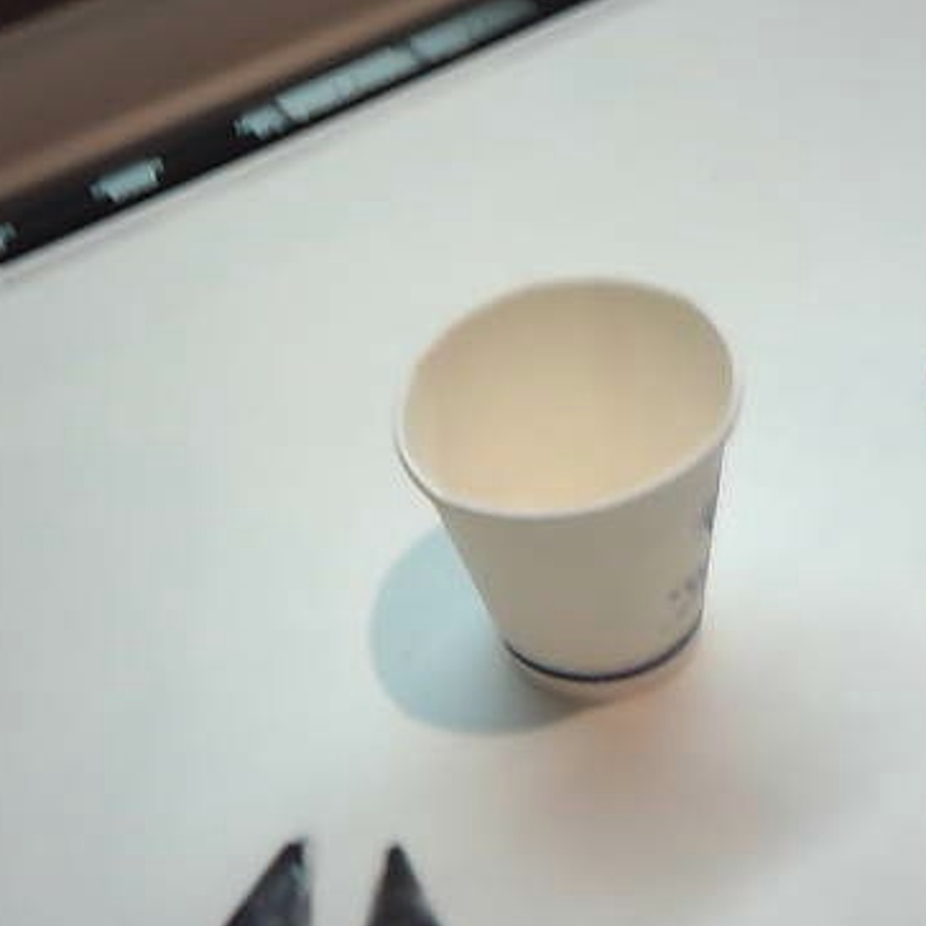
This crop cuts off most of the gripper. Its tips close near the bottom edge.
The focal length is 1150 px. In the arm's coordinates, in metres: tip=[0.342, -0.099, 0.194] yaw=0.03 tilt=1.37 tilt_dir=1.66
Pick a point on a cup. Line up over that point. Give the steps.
Cup: at (572, 478)
Where the gripper would land: below the picture
Error right in the picture ≈ 0.007 m
Error up in the picture ≈ 0.168 m
Picture right, in the arm's axes = (cos(yaw), sin(yaw)) = (cos(0.03), sin(0.03)) = (1.000, 0.030)
Picture up, in the arm's axes = (-sin(yaw), cos(yaw)) = (-0.030, 1.000)
Move = error right * picture right + error up * picture up = 0.007 * (1.000, 0.030) + 0.168 * (-0.030, 1.000) = (0.002, 0.168) m
Target = tip + move = (0.342, -0.099) + (0.002, 0.168) = (0.344, 0.069) m
Length of the move = sqrt(0.002^2 + 0.168^2) = 0.168 m
Lined up before moving (within 0.02 m)? 0.168 >= 0.02, so no
